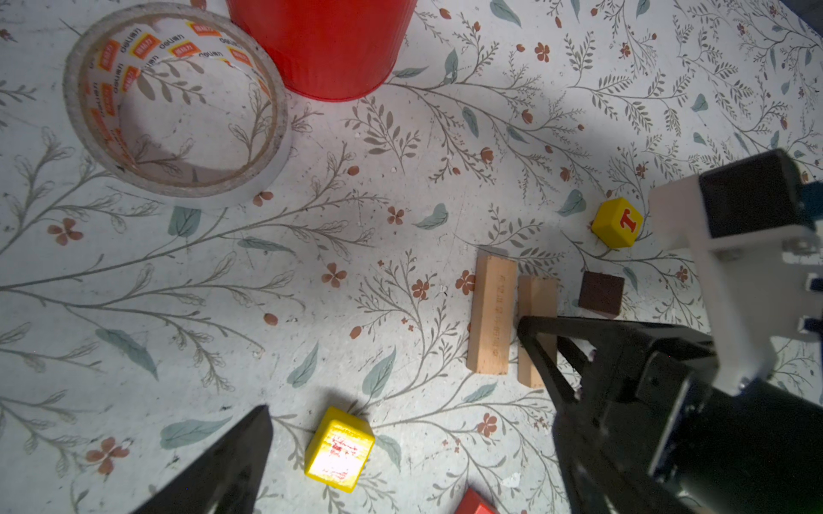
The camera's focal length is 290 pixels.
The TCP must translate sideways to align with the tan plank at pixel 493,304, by 5.8 centimetres right.
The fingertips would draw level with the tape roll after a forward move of 12.1 centimetres.
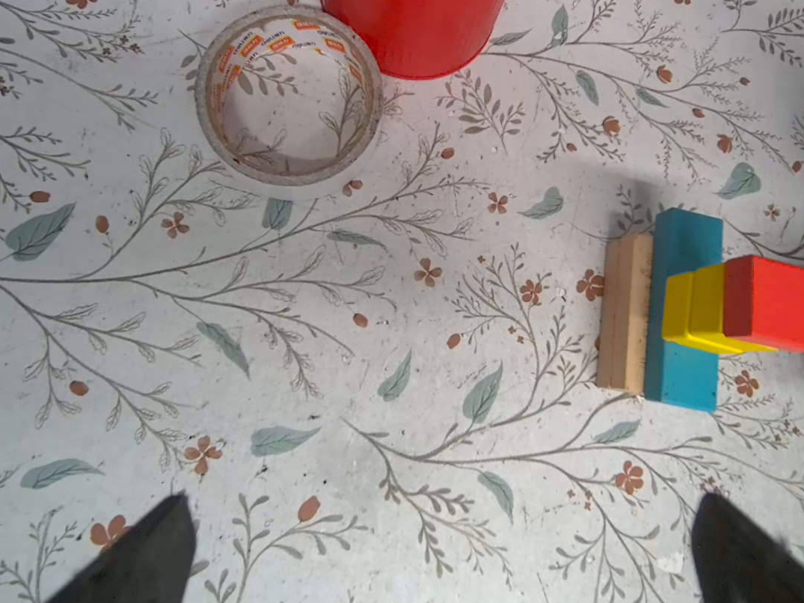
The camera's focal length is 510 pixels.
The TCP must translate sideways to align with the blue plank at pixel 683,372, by 11.6 centimetres right.
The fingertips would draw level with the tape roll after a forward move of 21.8 centimetres.
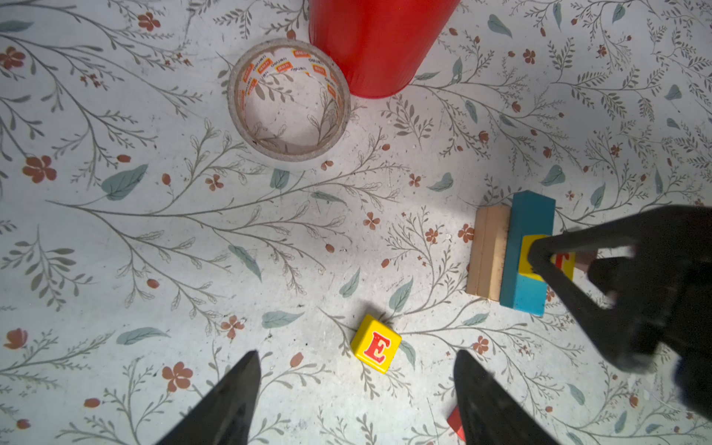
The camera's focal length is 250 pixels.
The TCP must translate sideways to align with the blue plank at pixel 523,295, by 13.1 centimetres right.
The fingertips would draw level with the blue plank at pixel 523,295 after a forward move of 8.6 centimetres.
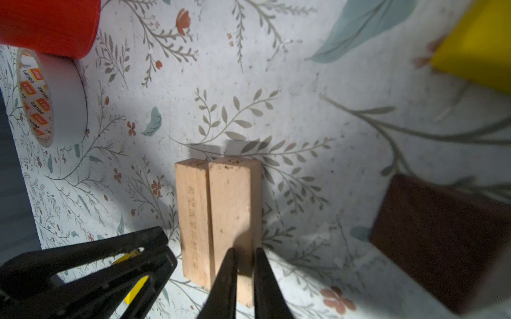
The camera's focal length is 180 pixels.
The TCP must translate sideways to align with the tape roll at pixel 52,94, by 16.5 centimetres left.
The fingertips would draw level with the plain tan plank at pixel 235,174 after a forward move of 1.1 centimetres.
